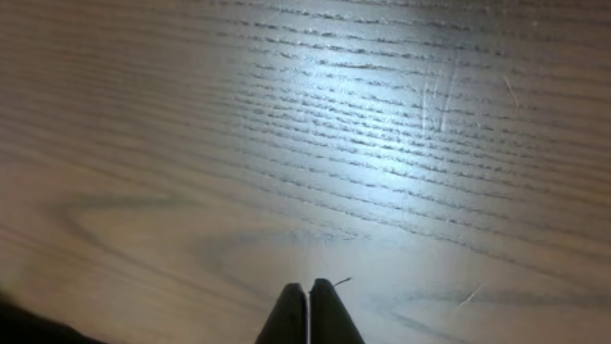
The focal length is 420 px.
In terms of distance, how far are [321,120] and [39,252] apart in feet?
0.797

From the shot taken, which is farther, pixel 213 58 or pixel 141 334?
pixel 141 334

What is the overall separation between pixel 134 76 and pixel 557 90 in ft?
0.497

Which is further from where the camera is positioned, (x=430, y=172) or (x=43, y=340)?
(x=43, y=340)

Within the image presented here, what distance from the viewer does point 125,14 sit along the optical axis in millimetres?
150

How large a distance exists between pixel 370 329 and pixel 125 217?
5.79 inches

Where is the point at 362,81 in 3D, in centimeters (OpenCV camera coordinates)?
(1.9, -3.1, 13.9)

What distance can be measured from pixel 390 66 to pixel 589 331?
0.148 metres

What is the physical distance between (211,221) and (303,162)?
0.224 ft

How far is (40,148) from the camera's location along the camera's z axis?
21.4cm

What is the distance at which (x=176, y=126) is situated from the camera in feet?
0.579

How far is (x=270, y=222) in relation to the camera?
19.7cm

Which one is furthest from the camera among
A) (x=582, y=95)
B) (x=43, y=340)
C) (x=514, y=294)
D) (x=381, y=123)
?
(x=43, y=340)

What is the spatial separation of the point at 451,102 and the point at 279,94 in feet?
0.196

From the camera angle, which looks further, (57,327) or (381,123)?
(57,327)

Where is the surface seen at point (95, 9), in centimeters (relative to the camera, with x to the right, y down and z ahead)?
(-7.8, -6.1, 15.2)

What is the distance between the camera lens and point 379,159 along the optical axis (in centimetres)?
15.7

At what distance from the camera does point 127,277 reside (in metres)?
0.271

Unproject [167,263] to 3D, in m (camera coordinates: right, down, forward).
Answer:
(-0.081, 0.054, 0.245)

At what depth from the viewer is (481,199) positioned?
0.506 ft

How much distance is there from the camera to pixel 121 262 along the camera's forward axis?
26.2 cm

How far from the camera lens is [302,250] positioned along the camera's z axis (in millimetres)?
203

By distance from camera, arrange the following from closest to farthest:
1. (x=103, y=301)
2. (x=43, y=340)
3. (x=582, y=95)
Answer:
(x=582, y=95) → (x=103, y=301) → (x=43, y=340)
